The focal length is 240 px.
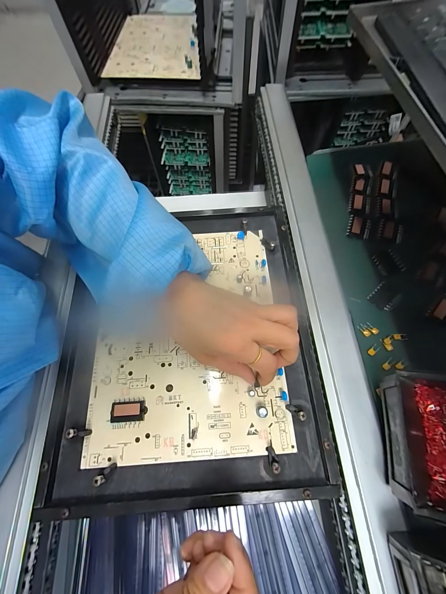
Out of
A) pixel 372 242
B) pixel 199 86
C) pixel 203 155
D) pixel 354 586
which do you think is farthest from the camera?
pixel 203 155

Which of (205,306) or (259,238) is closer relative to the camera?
(205,306)

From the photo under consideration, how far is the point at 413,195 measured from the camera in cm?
33.5

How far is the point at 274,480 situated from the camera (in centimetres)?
22.4

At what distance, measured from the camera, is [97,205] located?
228mm

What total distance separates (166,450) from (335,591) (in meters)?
0.232

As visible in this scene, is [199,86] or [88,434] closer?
[88,434]

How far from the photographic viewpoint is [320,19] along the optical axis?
48.3 centimetres

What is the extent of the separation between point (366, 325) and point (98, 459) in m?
0.313

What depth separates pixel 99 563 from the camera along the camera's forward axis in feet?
0.921

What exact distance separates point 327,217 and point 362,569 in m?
0.364

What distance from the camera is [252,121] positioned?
93.9 centimetres

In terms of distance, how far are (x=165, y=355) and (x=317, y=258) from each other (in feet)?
0.732

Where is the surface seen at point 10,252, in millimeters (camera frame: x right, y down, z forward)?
(-219, -46, 249)

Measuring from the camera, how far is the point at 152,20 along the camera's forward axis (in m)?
0.596

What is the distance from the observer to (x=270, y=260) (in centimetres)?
31.7

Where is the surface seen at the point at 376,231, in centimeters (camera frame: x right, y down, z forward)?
(20.1, -8.6, 31.7)

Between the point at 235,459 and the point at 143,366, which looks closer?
the point at 235,459

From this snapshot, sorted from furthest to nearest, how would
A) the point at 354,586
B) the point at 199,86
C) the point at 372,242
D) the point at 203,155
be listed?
the point at 203,155, the point at 199,86, the point at 372,242, the point at 354,586

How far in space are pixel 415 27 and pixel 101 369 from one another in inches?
17.58

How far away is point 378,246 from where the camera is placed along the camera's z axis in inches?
12.17

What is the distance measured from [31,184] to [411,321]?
393 millimetres

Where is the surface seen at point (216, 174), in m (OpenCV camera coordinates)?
(-0.019, -0.353, 0.696)
